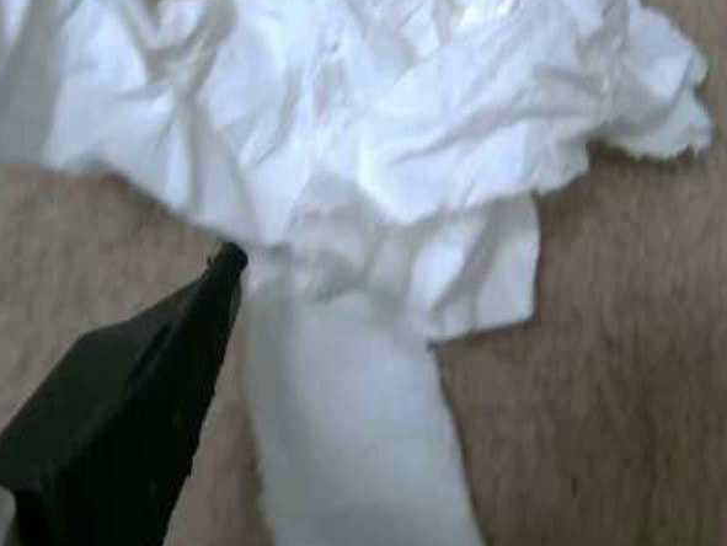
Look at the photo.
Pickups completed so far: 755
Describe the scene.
Crumpled white tissue paper is bunched up across the top, with a flatter white strip extending down toward the bottom. A black, pointed gripper finger reaches in from the lower left, with its tip near the paper. Everything is seen against a brownish surface, and the image is somewhat blurry.
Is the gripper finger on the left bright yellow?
No, the gripper finger on the left is black.
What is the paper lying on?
A plain brownish surface
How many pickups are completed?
755 pickups
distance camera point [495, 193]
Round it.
Somewhere near 12 cm.
